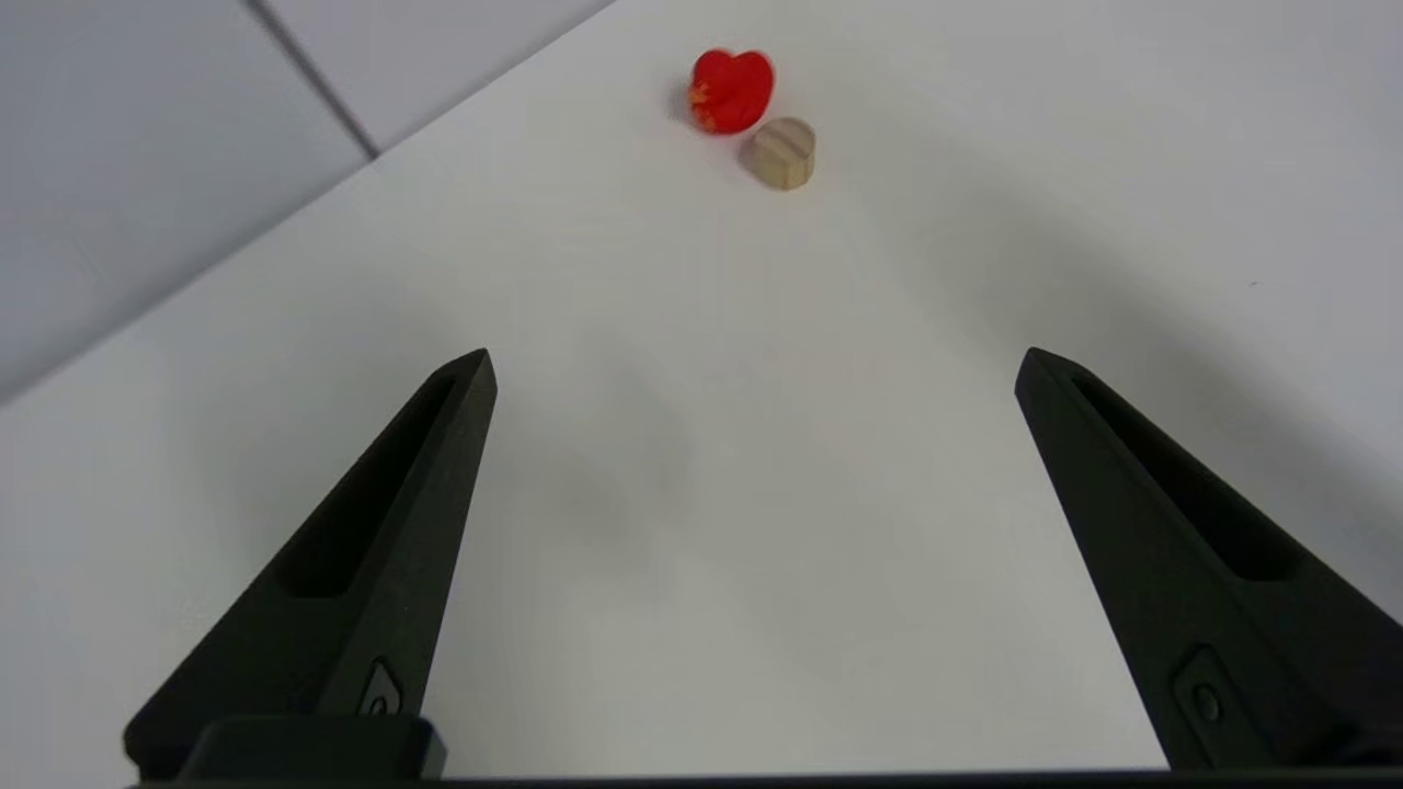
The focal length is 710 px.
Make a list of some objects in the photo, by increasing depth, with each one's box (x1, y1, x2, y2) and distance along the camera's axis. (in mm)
wooden cylinder block: [744, 117, 815, 191]; 373 mm
red strawberry toy: [688, 49, 775, 135]; 382 mm

